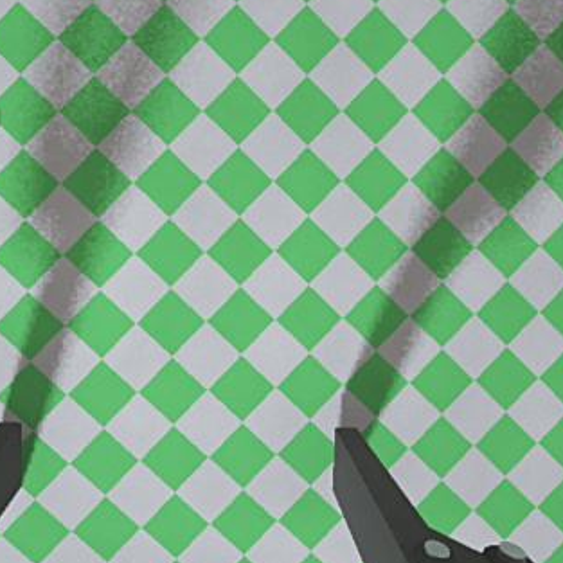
[request] Is point (385, 227) less than 65 mm out from the lens? Return a boolean.
[reply] false
[request] Estimate the distance between the camera and point (351, 69). Measure in millimetres. Leave out the unit.
[reply] 144
[request] Quick check: how far is point (2, 312) from point (385, 227)? Measure in millimetres. Leave out the unit.
[reply] 128
